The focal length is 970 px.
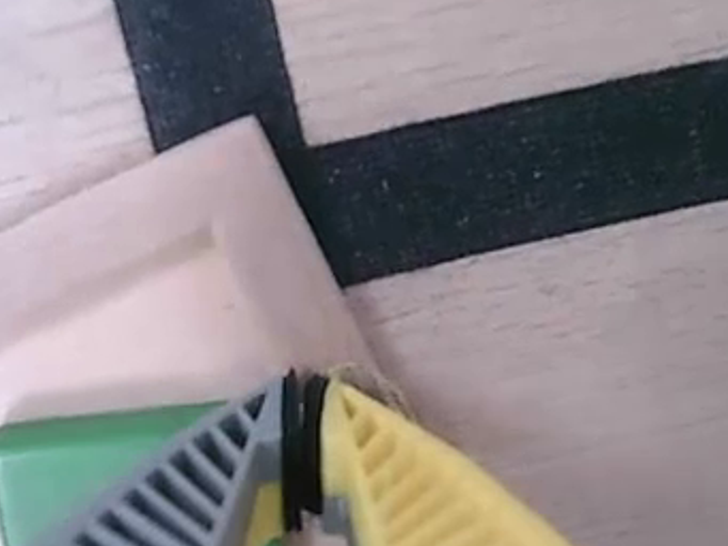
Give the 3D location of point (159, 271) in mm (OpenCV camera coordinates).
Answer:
(-27, 0, 127)

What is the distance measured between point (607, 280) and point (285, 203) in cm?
4.5

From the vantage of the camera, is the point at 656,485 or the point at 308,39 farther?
the point at 656,485

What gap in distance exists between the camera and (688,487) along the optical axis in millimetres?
143

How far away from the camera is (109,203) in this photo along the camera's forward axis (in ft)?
0.404

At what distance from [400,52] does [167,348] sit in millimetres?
50

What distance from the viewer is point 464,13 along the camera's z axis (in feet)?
0.398

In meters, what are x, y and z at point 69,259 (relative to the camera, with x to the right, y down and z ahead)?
(-0.038, -0.002, 0.125)

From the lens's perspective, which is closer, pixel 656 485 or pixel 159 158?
pixel 159 158

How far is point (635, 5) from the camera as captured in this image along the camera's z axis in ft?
0.403

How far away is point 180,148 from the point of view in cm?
12.1

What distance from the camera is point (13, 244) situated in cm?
12.4

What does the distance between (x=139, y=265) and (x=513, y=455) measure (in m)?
0.059

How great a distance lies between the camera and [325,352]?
13.1 cm

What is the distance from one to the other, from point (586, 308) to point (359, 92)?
0.043 meters

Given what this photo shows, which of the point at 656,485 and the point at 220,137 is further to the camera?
the point at 656,485

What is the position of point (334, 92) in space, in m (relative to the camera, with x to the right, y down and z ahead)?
(-0.004, -0.023, 0.122)

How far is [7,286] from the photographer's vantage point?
0.411 feet

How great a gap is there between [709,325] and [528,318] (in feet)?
0.084

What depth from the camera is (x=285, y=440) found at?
0.390 ft
